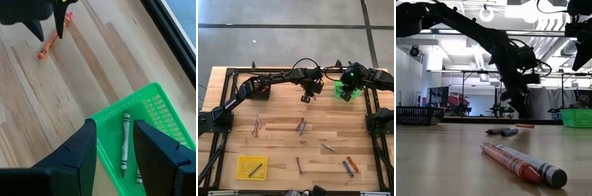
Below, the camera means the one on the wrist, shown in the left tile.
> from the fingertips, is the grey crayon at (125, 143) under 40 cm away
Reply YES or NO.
YES
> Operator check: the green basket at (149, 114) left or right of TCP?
right
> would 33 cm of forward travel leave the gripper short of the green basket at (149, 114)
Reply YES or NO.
NO
